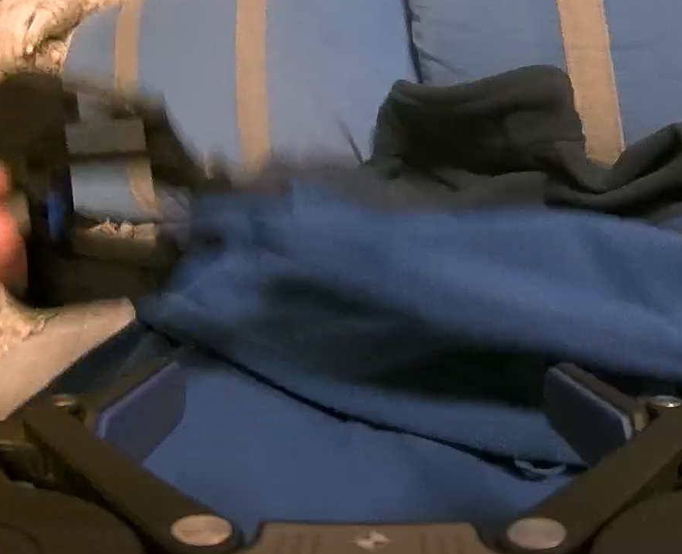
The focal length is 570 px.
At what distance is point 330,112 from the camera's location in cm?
58.6

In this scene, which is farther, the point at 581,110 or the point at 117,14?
the point at 117,14

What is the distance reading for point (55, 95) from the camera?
21.8 centimetres

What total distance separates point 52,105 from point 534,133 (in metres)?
0.348

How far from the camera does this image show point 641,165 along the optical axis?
1.154 feet

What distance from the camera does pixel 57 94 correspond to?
0.219 m

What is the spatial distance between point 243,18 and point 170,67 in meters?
0.122

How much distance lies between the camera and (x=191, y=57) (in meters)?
0.649

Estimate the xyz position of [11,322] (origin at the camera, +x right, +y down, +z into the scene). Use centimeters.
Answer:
(-42.1, 6.4, 64.5)

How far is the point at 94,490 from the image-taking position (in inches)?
2.67

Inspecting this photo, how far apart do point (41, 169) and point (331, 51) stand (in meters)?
0.420

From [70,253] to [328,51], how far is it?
42.1 cm

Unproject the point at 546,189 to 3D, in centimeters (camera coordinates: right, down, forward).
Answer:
(15.9, -6.6, 42.0)

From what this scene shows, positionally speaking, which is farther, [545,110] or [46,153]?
[545,110]

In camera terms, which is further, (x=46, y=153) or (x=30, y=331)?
(x=30, y=331)

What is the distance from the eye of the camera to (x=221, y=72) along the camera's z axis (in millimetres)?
632

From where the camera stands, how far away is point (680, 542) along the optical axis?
0.164 feet
